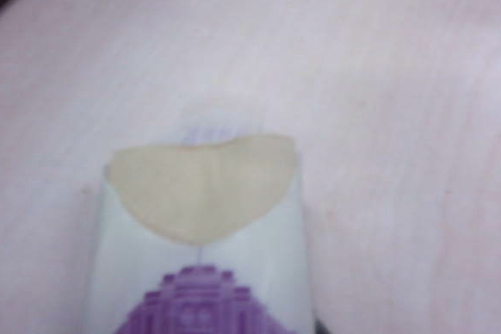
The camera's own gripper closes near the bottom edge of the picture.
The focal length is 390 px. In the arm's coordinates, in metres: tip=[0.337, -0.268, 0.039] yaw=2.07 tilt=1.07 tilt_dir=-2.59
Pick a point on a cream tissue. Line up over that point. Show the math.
Cream tissue: pixel (200, 187)
Going straight down, the gripper lands at: (207, 331)
Offset right in the picture ≈ -0.001 m
Offset up in the picture ≈ 0.029 m
Picture right, in the arm's axes = (cos(yaw), sin(yaw)) = (cos(2.07), sin(2.07)) = (-0.479, 0.878)
Picture up, in the arm's axes = (-sin(yaw), cos(yaw)) = (-0.878, -0.479)
Move = offset right × picture right + offset up × picture up = -0.001 × (-0.479, 0.878) + 0.029 × (-0.878, -0.479) = (-0.025, -0.015) m
Target = tip + move = (0.337, -0.268) + (-0.025, -0.015) = (0.312, -0.283) m
Length of the move = √((-0.025)² + (-0.015)²) = 0.029 m
Already lined up (within 0.02 m)? 0.029 ≥ 0.02, so no
